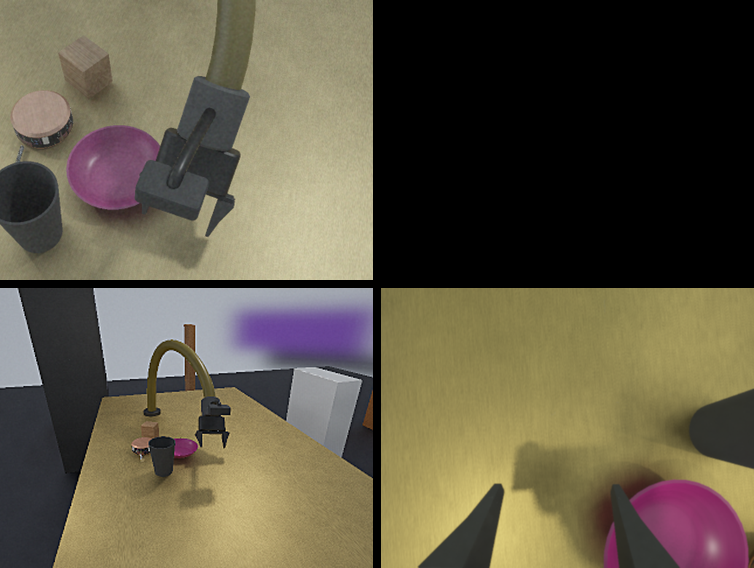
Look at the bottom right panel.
- the bowl at <688, 526> distance to camera: 19.2 cm.
- estimated 3D distance, the bowl at <688, 526> to point <576, 312>: 24.9 cm.
- point <659, 335> distance to camera: 20.3 cm.
- point <569, 411> distance to camera: 19.0 cm.
